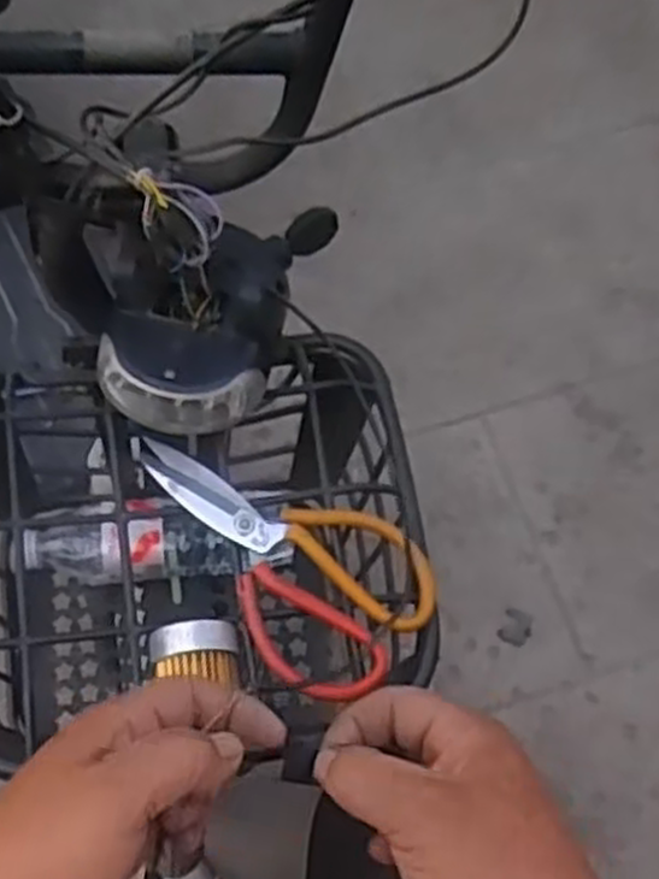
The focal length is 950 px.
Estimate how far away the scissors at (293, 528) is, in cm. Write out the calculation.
Opposite edges: (135, 458), (428, 559)
Actual size parallel to the image plane ≈ 18.8 cm
Apparent size = √((428 − 135)² + (559 − 458)²) = 310 px
Distance from the camera = focal length × actual size / apparent size = 950 × 18.8 / 310 = 57.6 cm
